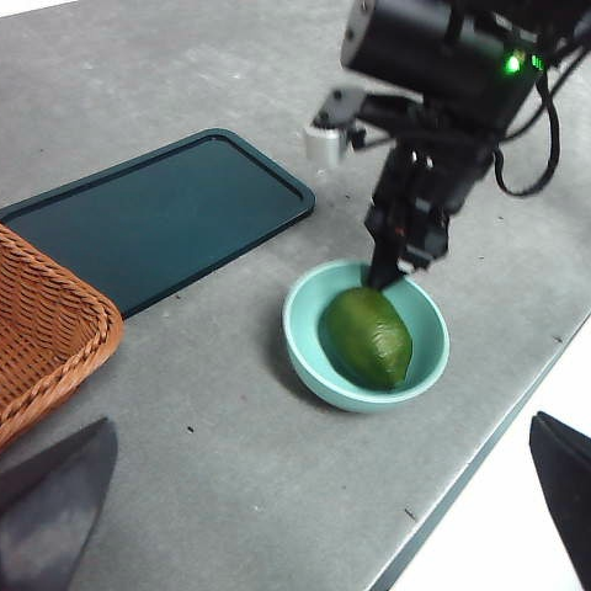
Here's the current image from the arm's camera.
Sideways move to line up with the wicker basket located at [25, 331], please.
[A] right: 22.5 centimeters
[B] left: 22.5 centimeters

B

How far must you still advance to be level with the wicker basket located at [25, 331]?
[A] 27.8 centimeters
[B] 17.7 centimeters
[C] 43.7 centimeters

A

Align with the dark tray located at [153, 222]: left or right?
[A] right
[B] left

B

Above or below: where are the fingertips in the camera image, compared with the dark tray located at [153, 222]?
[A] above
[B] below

B

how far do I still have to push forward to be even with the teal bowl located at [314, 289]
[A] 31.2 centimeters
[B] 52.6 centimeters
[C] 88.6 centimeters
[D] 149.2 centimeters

A

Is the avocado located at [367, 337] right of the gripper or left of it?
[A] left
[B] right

B

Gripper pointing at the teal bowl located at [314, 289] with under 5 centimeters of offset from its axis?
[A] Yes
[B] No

B

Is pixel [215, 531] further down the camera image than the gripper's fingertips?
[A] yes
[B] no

A

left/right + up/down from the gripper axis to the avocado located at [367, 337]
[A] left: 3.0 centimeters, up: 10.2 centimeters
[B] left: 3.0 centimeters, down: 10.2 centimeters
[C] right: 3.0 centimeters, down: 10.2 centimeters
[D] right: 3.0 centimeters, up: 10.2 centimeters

C

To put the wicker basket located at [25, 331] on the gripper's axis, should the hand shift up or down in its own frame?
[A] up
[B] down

B

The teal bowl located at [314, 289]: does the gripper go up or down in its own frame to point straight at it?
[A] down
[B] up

A

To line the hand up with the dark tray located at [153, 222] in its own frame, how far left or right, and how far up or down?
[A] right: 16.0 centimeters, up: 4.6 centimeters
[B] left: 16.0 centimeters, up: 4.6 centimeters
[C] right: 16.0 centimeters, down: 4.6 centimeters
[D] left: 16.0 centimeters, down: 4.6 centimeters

D

